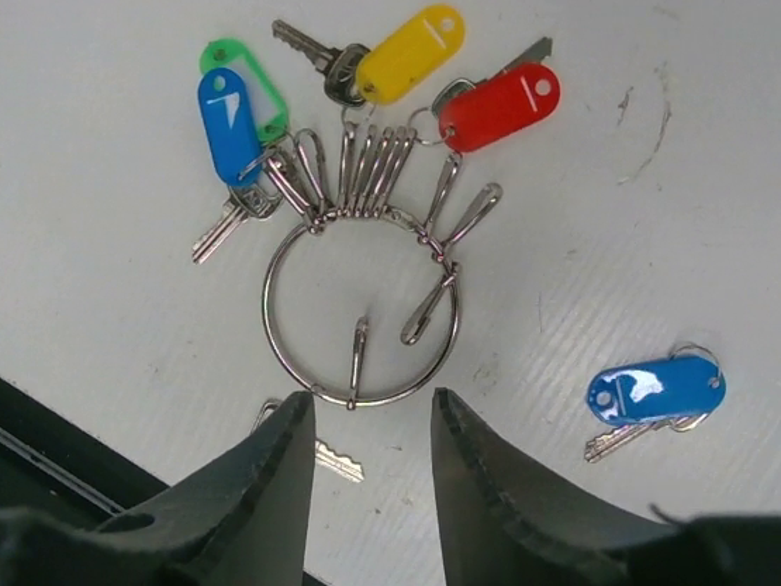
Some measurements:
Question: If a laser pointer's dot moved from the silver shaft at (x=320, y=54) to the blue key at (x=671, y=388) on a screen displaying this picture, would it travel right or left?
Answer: right

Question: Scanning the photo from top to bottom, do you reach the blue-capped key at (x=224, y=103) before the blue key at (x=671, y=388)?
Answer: yes

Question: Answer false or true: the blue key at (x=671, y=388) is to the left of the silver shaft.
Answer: false

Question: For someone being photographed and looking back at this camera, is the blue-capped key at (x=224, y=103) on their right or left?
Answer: right

